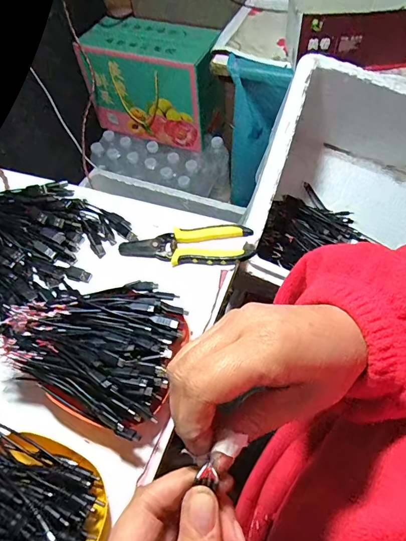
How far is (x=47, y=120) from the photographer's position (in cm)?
86.1

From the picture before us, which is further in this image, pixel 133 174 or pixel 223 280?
pixel 133 174

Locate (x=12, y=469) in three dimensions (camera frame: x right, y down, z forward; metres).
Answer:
(-0.164, 0.171, 0.330)

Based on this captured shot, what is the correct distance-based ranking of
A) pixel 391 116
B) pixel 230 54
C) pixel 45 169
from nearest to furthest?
pixel 391 116 < pixel 230 54 < pixel 45 169

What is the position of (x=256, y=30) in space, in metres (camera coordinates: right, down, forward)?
(0.102, -0.459, 0.733)

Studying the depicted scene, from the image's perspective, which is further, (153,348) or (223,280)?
(223,280)

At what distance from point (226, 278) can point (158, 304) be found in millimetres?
99

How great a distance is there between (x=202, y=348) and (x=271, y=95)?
2.042ft

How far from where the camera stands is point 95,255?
1.636ft

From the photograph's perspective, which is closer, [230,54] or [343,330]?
[343,330]

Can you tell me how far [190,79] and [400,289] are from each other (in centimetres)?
76.1

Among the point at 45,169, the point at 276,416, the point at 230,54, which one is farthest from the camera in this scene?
the point at 45,169

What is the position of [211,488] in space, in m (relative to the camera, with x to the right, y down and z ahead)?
(0.004, 0.105, 0.184)

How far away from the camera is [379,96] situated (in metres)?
0.576

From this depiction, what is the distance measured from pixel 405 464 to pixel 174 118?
2.940 feet

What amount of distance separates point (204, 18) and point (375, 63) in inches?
17.53

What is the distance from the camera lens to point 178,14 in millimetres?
902

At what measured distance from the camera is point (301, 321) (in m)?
0.198

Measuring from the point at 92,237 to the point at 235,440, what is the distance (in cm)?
37.4

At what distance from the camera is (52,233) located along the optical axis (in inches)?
19.34

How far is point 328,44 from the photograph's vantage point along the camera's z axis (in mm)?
604

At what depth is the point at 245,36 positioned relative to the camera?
0.708 meters

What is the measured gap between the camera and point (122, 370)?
348 mm
